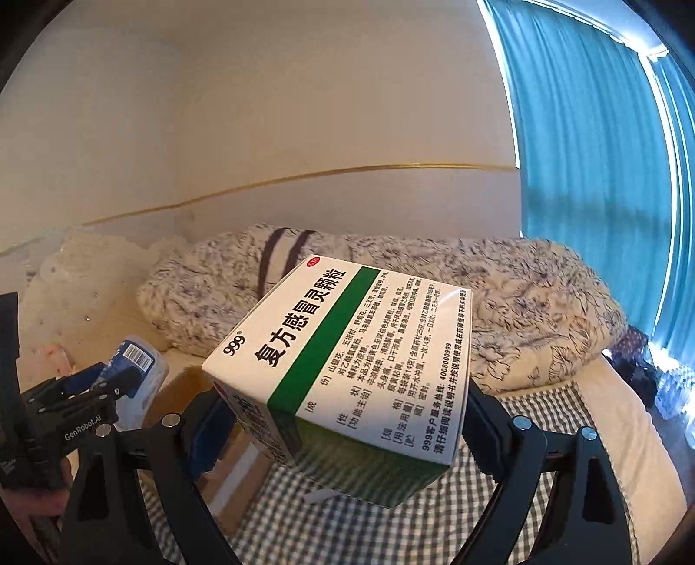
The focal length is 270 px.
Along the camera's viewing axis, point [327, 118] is 112 centimeters out.
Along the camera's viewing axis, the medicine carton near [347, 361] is 8 centimeters out.
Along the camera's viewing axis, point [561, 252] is 67 centimeters out.
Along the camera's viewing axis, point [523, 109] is 88 centimeters out.
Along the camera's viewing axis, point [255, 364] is 8 centimeters out.
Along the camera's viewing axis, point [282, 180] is 127 centimeters out.
